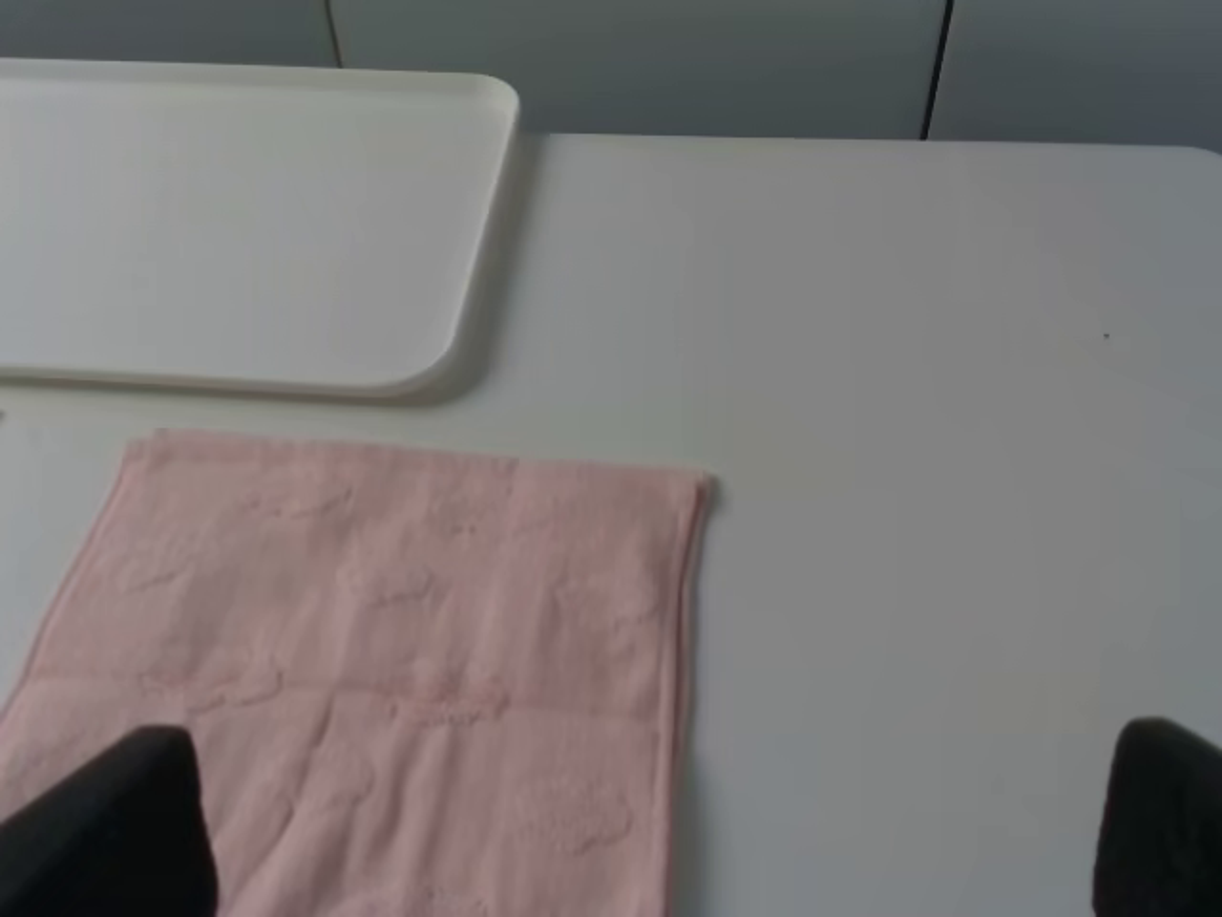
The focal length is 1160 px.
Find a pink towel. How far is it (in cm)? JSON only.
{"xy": [413, 650], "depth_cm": 42.4}
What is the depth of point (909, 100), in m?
0.696
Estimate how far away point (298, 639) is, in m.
0.429
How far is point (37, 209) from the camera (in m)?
0.597
